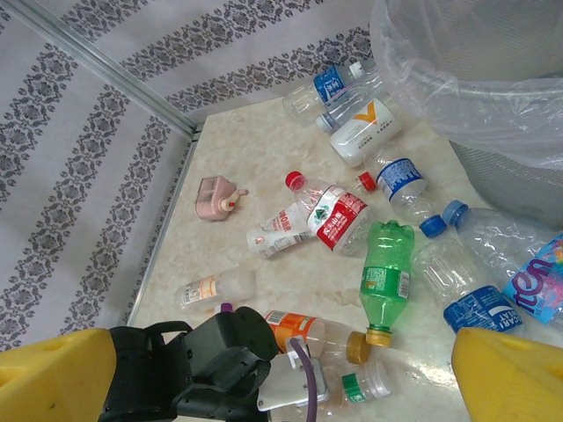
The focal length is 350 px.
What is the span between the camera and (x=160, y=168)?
954 mm

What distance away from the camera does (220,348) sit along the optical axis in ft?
0.924

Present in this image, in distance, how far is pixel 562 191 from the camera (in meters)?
0.314

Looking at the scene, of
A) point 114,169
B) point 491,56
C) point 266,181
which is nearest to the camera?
point 491,56

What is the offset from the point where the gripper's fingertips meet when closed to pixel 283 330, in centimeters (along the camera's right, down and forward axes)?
(0.2, 11.6, 36.0)

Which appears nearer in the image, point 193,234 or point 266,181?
point 266,181

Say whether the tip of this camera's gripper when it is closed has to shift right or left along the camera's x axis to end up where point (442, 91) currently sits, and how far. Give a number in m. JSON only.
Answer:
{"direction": "right", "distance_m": 0.107}

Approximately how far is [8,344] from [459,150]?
0.856 m

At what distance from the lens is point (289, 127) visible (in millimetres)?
739

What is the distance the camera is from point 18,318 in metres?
0.698

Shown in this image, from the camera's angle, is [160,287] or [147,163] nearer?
[160,287]

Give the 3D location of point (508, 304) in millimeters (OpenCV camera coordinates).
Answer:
(239, 95, 361)

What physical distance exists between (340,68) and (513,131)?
48.4cm

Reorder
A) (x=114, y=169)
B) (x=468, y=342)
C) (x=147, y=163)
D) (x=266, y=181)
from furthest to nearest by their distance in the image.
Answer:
(x=147, y=163)
(x=114, y=169)
(x=266, y=181)
(x=468, y=342)

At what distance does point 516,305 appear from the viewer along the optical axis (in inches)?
14.97

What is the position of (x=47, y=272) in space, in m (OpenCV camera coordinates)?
(-0.505, 0.125, 0.737)

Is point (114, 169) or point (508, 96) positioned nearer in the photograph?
point (508, 96)

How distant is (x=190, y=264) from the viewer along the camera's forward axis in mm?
751

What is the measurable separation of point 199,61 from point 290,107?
0.246 m

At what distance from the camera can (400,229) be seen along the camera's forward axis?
45.8 centimetres

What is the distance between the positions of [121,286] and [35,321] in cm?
19.2

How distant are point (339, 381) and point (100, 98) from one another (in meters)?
0.806

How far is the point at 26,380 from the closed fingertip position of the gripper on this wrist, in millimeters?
57

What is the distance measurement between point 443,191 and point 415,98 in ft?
0.929

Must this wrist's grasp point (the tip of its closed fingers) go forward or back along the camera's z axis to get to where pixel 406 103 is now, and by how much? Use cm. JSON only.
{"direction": "forward", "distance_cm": 16.4}

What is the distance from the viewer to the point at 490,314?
0.350 metres

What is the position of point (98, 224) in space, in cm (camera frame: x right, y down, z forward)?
(-43.7, 2.4, 82.3)
